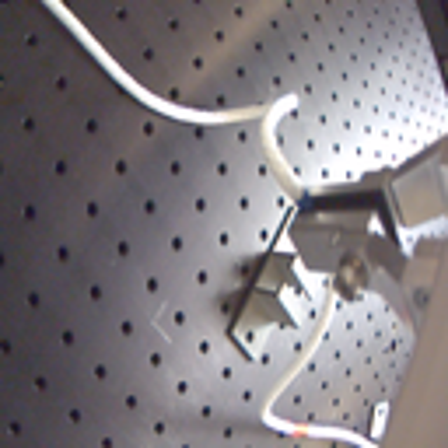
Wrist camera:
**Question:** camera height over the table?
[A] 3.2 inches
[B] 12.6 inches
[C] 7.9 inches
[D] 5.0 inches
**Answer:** C

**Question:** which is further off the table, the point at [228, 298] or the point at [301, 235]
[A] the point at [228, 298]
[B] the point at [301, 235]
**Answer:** B

